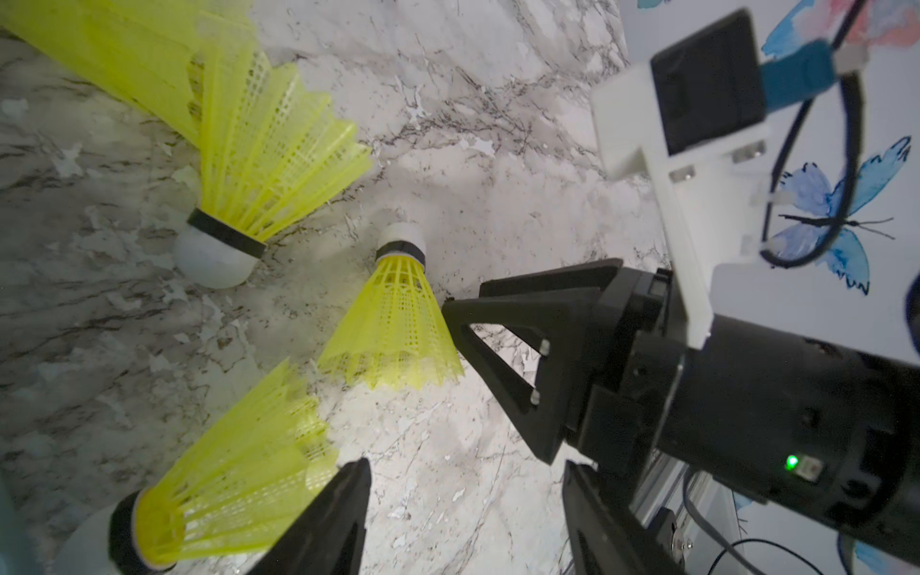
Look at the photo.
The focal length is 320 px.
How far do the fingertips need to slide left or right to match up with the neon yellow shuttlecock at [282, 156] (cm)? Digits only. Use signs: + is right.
-7.0
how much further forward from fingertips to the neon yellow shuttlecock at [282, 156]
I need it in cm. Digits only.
7.0
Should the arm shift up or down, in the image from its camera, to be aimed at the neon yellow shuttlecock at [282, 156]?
up
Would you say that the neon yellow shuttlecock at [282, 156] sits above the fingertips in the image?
yes
